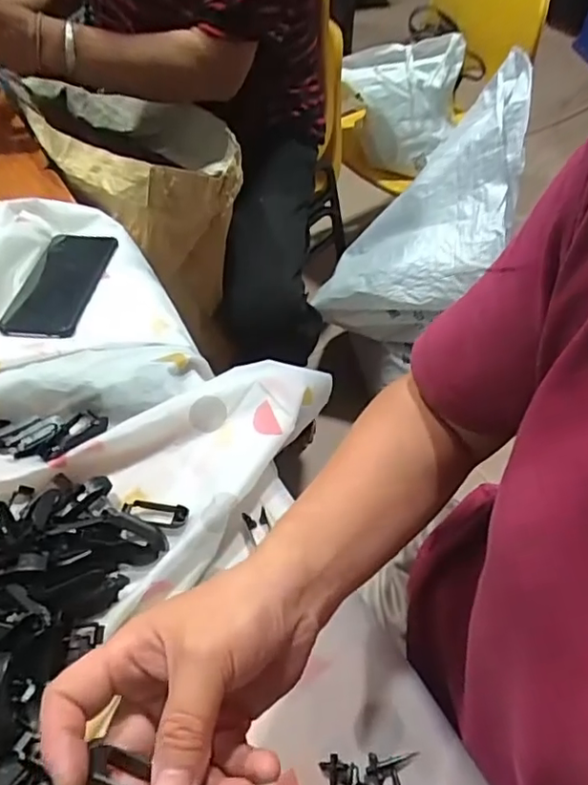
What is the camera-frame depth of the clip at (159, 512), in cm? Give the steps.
Edge pixels: (121, 510), (187, 518)
True size across the line of sight ≈ 5.2 cm
Size in the image = √((187 − 121)² + (518 − 510)²) = 66 px
Focal length ≈ 580 px
Depth = focal length × true size / size in the image = 580 × 5.2 / 66 = 45.7 cm
